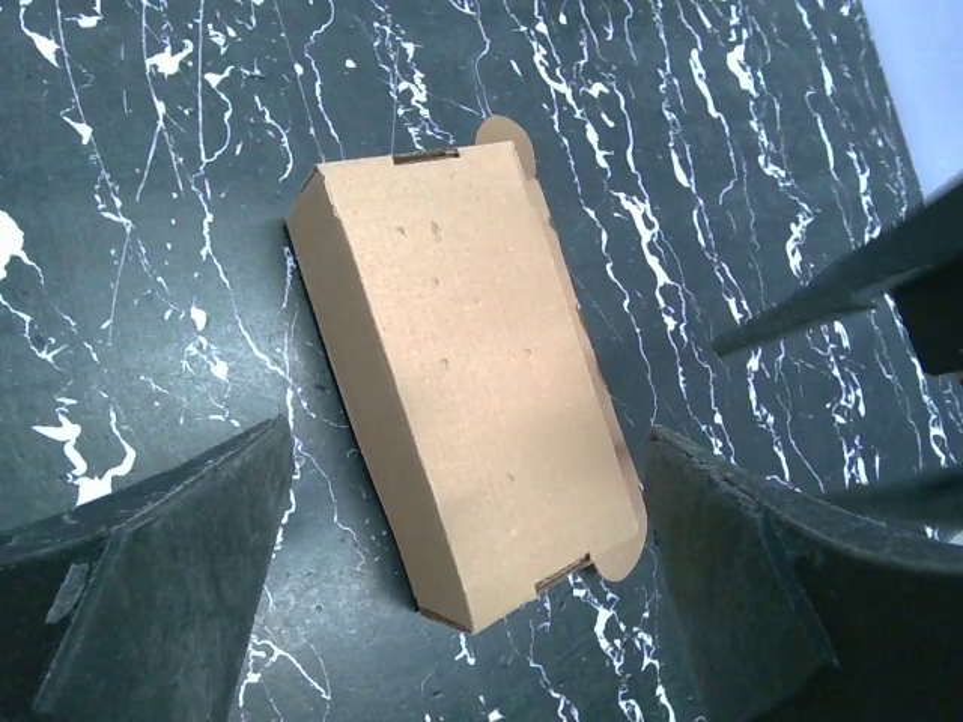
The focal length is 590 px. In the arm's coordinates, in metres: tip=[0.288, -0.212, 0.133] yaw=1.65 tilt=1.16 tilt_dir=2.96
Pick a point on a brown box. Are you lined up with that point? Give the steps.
Brown box: at (429, 251)
Spot straight below the gripper: (325, 461)
Error right in the picture ~ 0.019 m
Error up in the picture ~ 0.077 m
Picture right, in the arm's axes = (cos(yaw), sin(yaw)) = (cos(1.65), sin(1.65)) = (-0.079, 0.997)
Picture up, in the arm's axes = (-sin(yaw), cos(yaw)) = (-0.997, -0.079)
Move = error right * picture right + error up * picture up = 0.019 * (-0.079, 0.997) + 0.077 * (-0.997, -0.079) = (-0.078, 0.013) m
Goal = tip + move = (0.288, -0.212) + (-0.078, 0.013) = (0.210, -0.199) m
Length of the move = sqrt((-0.078)**2 + 0.013**2) = 0.079 m
Lined up (within 0.02 m)? 0.079 >= 0.02, so no
